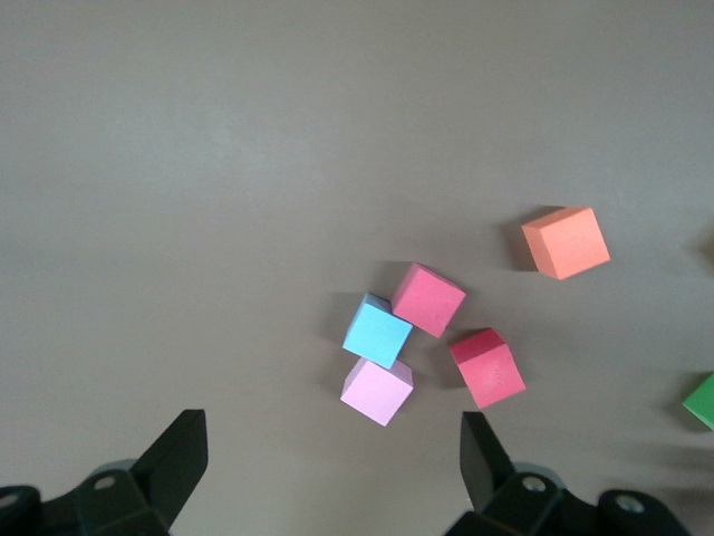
Input: If the robot finishes with the deep pink block @ x=427, y=300 and moves on to the orange block @ x=566, y=242, is its sideways motion in the image to the right or left?
Output: right
Input: In this photo, which edge of the light blue block @ x=377, y=334 faces toward the orange block @ x=566, y=242: left or right?
Output: right
Input: Suppose a haze effect is added that grows stronger toward the bottom of the picture; which of the deep pink block @ x=427, y=300 or the pale pink block @ x=375, y=390 looks hazier?
Output: the pale pink block
